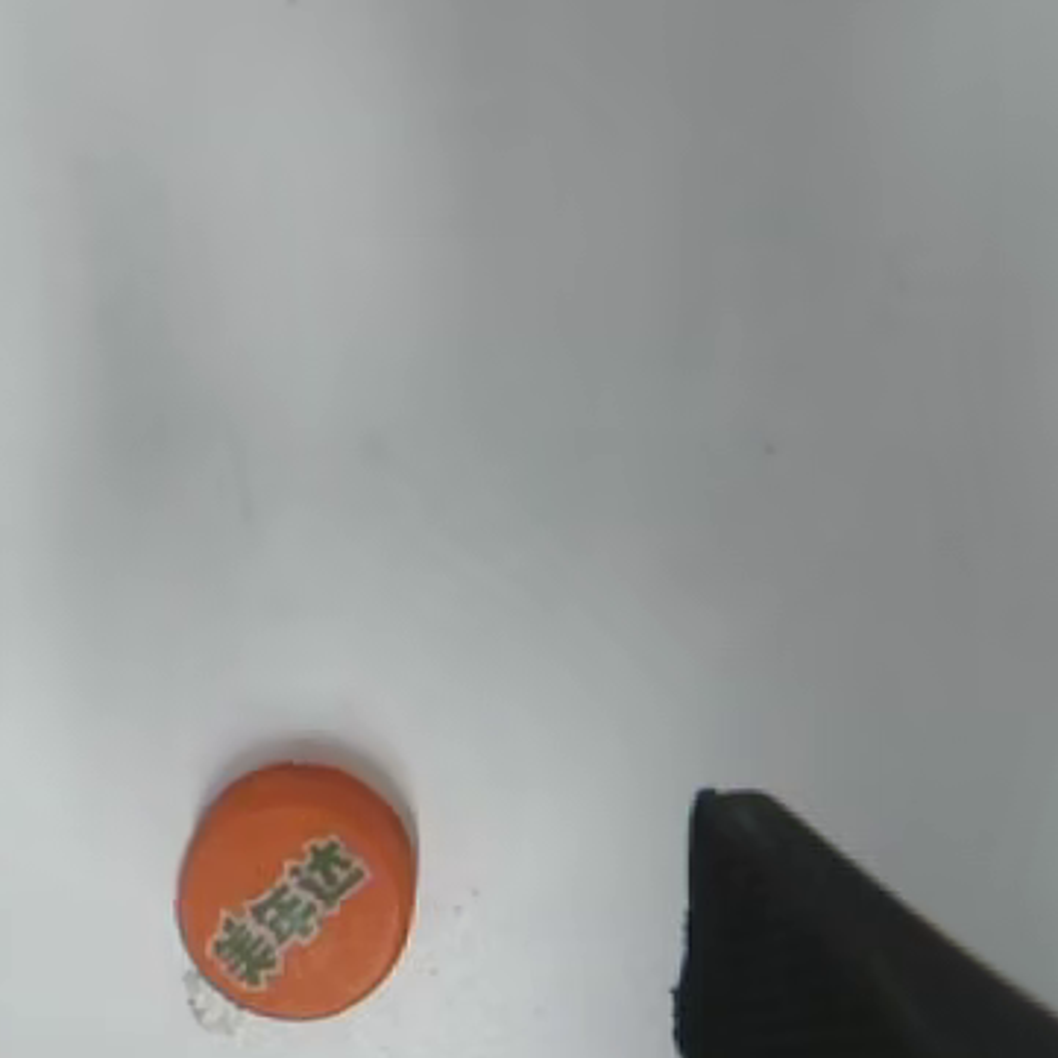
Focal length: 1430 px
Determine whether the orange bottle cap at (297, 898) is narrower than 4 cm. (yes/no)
Yes
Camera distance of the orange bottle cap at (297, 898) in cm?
17.0 cm
